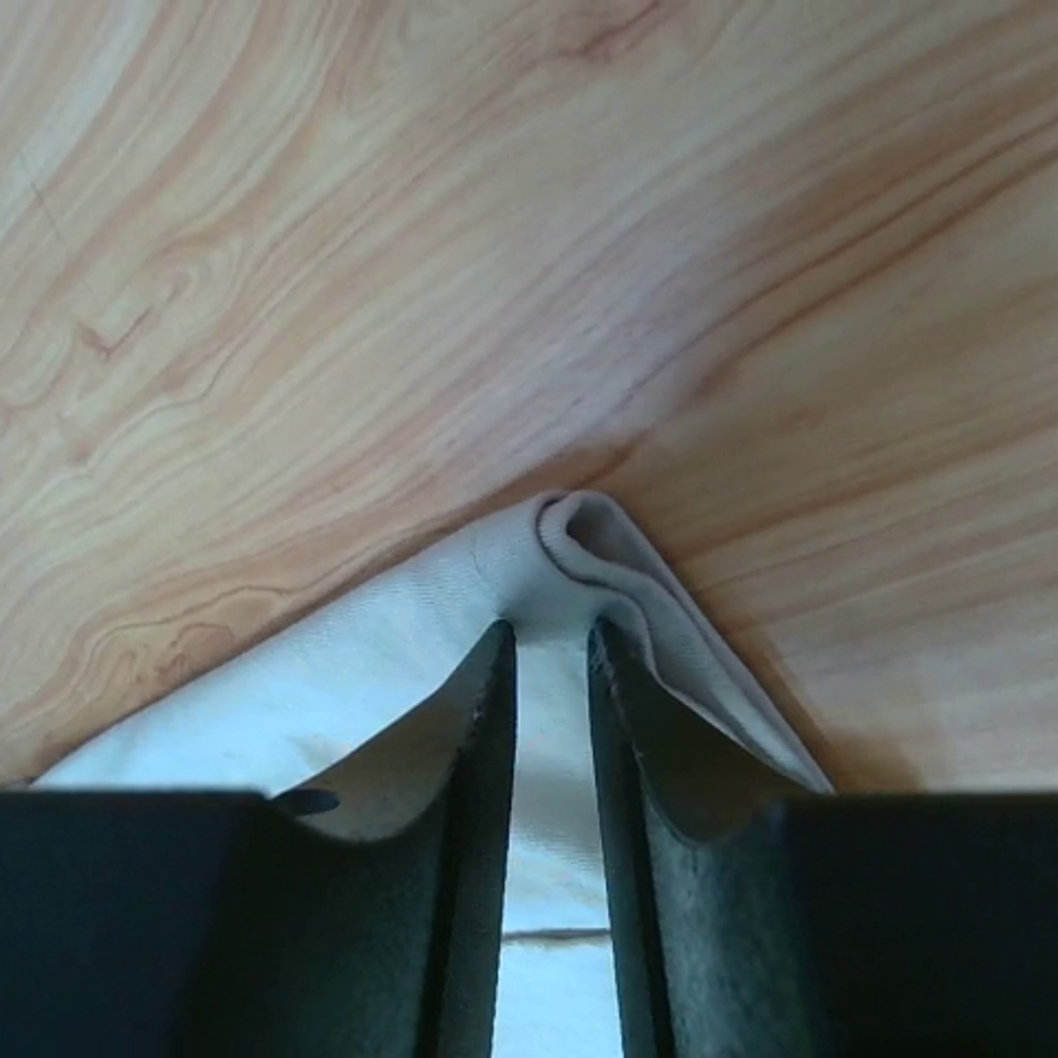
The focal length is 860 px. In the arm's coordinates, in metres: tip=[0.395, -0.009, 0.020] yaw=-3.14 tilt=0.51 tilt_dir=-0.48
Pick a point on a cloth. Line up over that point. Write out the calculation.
Cloth: at (554, 563)
Spot straight below the gripper: (557, 638)
Gap right in the picture: about 0.001 m
Gap up in the picture: about 0.020 m
Picture right, in the arm's axes = (cos(yaw), sin(yaw)) = (cos(-3.14), sin(-3.14)) = (-1.000, -0.002)
Picture up, in the arm's axes = (-sin(yaw), cos(yaw)) = (0.002, -1.000)
Move = gap right * picture right + gap up * picture up = 0.001 * (-1.000, -0.002) + 0.020 * (0.002, -1.000) = (-0.001, -0.020) m
New position = tip + move = (0.395, -0.009) + (-0.001, -0.020) = (0.394, -0.029) m
Distance to move = sqrt((-0.001)^2 + (-0.020)^2) = 0.02002 m
Lined up to begin with (within 0.02 m)? 0.02002 >= 0.02, so no
